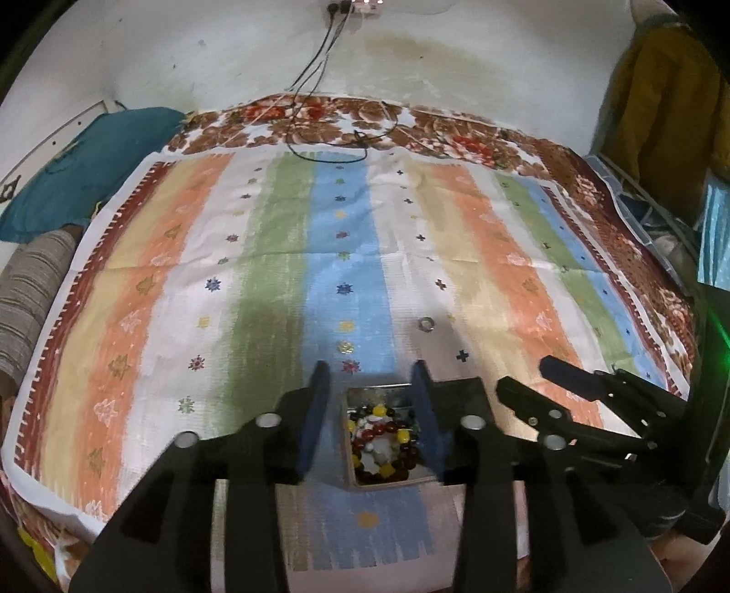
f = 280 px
Operator: Let me check the distance from the surface at (201, 247) to the surface at (291, 76). Use centimeters.
Robot: 71.7
Operator: Let me check the distance from the surface at (345, 251) to the surface at (351, 335). Use centimeters.
Robot: 14.7
Operator: Let me check the distance from the surface at (437, 121) to the surface at (389, 278). Use centimeters.
Robot: 70.9
Operator: Depth estimate for the surface at (201, 247), please. Use centimeters.
Robot: 39.3
Operator: What's farther from the viewpoint: the surface at (437, 121) or the surface at (389, 278)?
Robot: surface at (437, 121)
Operator: Depth to the surface at (351, 335), please. Use centimeters.
Robot: 34.3
